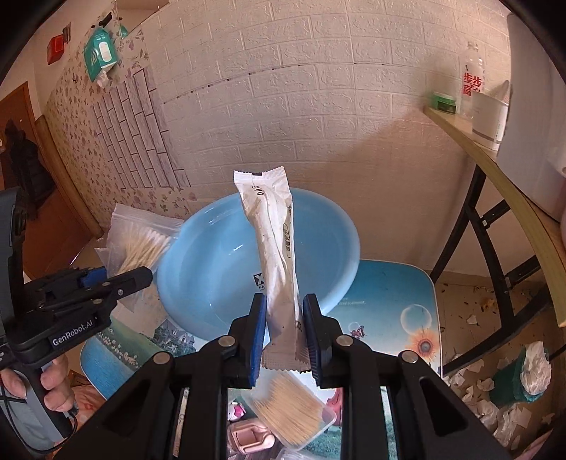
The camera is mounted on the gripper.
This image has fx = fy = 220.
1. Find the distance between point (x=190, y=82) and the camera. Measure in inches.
approximately 20.9in
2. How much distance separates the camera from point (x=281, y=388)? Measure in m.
approximately 0.204m
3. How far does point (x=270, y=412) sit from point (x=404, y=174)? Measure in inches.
approximately 26.6in
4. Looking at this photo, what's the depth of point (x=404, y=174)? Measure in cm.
approximately 57.1cm
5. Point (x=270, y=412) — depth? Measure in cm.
approximately 18.4cm
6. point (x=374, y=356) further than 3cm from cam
yes
